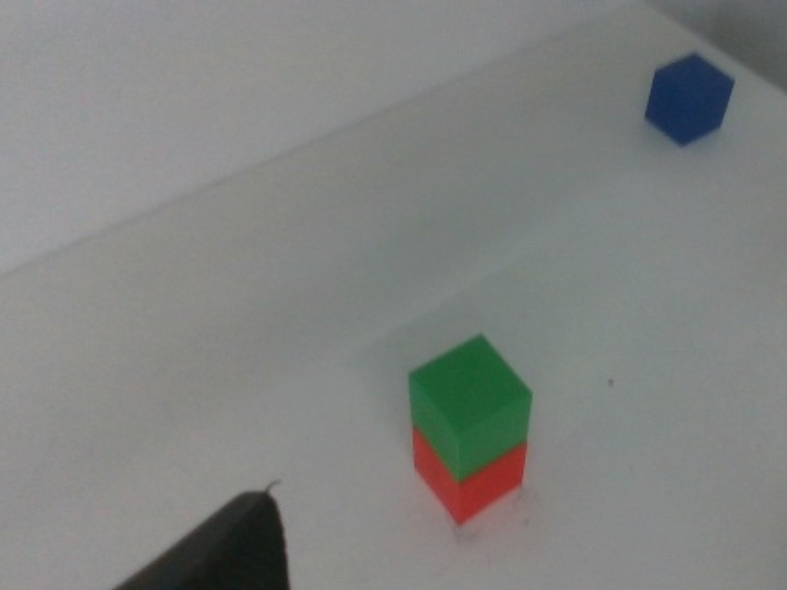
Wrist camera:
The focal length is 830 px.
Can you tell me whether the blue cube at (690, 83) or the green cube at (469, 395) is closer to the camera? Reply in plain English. Between the green cube at (469, 395) and the blue cube at (690, 83), the nearer to the camera turns out to be the green cube.
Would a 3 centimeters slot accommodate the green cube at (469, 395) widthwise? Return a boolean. False
